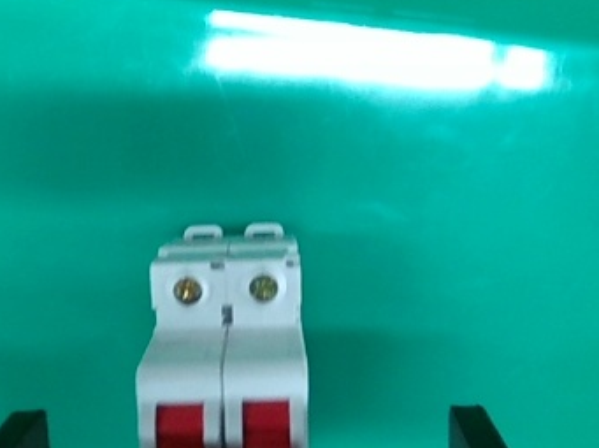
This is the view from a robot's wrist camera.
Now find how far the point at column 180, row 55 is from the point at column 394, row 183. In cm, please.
Around 7.3 centimetres.

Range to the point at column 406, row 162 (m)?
Roughly 0.201 metres from the viewpoint.

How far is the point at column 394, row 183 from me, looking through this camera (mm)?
Maybe 202 millimetres.

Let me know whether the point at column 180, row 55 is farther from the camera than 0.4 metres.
No

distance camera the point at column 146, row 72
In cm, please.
Around 19.3 centimetres.

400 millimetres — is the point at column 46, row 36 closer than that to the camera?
Yes

